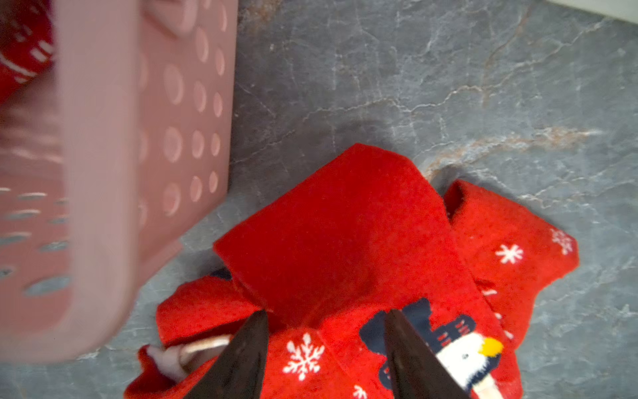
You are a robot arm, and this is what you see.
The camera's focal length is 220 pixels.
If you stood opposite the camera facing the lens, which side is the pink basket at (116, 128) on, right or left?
right
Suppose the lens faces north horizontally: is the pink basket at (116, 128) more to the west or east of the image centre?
west
